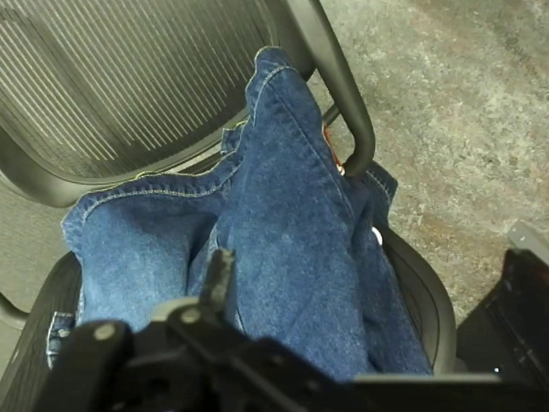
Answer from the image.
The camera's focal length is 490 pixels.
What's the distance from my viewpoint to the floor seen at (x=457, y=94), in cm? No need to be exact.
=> approx. 117 centimeters
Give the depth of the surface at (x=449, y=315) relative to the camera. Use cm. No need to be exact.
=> approx. 37 centimeters
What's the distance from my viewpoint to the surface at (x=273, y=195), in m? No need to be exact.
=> approx. 0.43 meters
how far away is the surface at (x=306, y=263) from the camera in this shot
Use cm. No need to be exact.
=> approx. 38 centimeters
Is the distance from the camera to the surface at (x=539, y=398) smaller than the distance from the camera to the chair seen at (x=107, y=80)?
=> yes
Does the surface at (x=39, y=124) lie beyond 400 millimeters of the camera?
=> yes
